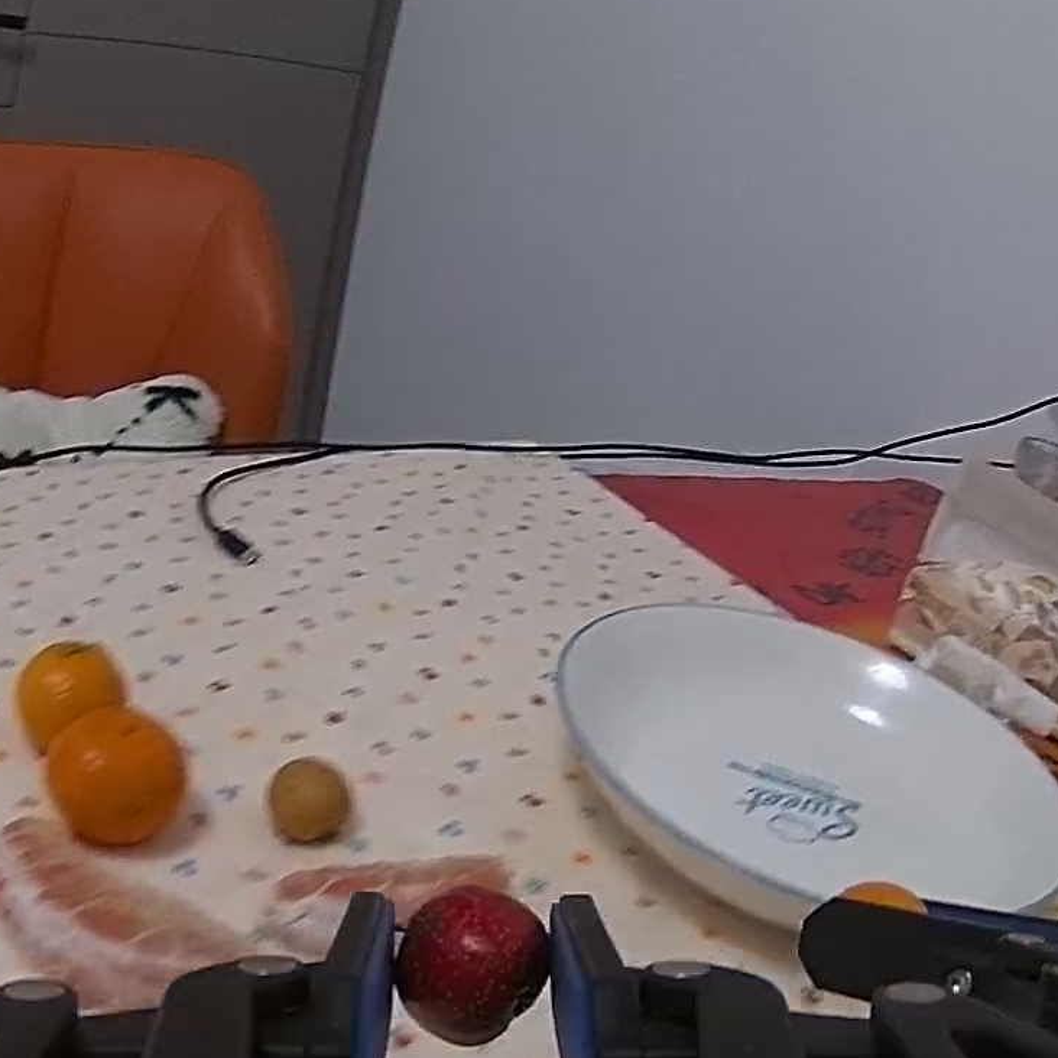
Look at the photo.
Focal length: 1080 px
Before I pick it up, is the brown round fruit at (308,798) wider than 1.2 centimetres? Answer yes or no. yes
Camera-wise, the white plate or the orange chair, which is closer? the white plate
Distance of the dark red fruit at (473,963) from the lens, in centimeters? 14.1 centimetres
Along the viewing direction, how far away is the brown round fruit at (308,798), in centimeters? 32.8 centimetres
